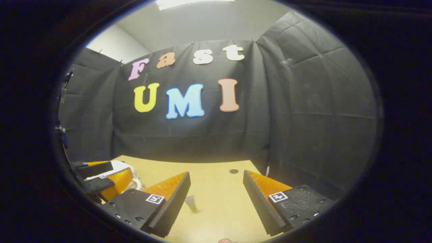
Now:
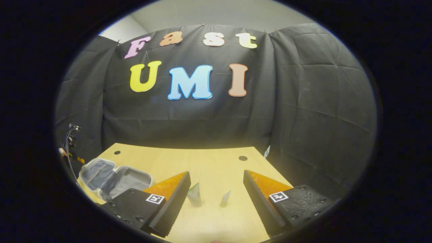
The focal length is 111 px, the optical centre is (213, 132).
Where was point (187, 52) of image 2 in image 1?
[180, 72]
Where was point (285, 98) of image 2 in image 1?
[278, 106]
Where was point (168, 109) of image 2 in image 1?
[167, 127]
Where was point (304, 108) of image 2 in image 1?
[299, 113]
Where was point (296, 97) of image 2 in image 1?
[288, 103]
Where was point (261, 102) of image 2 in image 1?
[254, 114]
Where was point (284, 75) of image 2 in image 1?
[274, 82]
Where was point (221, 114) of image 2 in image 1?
[215, 130]
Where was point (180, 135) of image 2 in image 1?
[179, 151]
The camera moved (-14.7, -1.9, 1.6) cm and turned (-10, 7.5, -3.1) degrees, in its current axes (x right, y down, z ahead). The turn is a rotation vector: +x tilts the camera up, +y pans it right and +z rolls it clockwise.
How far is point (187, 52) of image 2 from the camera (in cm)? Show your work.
In image 1: (180, 72)
Lens distortion: too large to triangulate
Depth by eye ≈ 64.7 cm
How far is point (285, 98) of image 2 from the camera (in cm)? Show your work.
In image 1: (278, 106)
Lens distortion: too large to triangulate
Depth by eye ≈ 66.4 cm
